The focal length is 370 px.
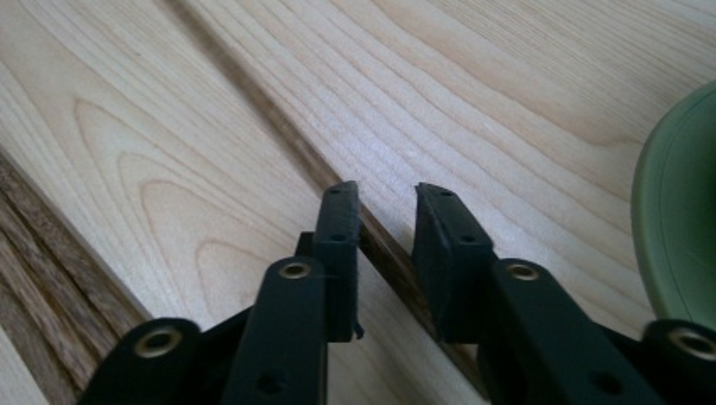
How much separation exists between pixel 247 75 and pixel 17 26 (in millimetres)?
97

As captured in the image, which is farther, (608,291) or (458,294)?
(608,291)

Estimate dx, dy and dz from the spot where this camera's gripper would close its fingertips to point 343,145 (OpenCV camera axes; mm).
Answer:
(-13, -26, 13)

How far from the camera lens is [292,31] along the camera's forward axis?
0.479ft

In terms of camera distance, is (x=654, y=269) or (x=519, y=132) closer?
(x=654, y=269)

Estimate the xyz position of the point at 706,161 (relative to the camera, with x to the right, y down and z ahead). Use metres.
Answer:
(0.115, -0.014, 0.120)

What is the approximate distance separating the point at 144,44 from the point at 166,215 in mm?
75

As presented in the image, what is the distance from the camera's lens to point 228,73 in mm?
137

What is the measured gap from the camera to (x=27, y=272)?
10.4 centimetres

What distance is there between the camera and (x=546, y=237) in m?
0.113

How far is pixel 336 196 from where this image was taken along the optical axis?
9.1 centimetres

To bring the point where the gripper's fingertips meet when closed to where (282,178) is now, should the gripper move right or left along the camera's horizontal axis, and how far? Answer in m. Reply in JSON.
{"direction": "left", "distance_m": 0.033}

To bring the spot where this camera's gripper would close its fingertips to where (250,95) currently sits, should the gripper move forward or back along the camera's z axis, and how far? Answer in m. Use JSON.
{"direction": "forward", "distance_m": 0.021}

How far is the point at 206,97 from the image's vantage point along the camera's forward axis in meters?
0.133

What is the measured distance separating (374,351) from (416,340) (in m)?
0.012

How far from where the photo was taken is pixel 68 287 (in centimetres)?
10.2

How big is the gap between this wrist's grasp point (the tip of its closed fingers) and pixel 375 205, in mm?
8

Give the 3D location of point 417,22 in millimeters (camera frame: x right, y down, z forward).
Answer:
(25, -73, 149)

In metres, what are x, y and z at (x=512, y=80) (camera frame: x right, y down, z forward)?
(0.058, -0.046, 0.138)

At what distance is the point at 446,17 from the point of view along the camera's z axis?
0.150 metres

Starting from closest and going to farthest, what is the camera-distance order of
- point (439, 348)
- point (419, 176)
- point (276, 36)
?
point (439, 348) < point (419, 176) < point (276, 36)

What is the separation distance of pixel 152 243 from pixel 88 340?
0.029 meters

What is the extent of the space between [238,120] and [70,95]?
0.211 ft

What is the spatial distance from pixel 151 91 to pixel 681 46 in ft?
0.678

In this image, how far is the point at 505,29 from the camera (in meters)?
0.148

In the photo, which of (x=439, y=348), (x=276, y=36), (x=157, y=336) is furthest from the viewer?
(x=276, y=36)

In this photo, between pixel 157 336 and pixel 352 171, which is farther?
pixel 352 171
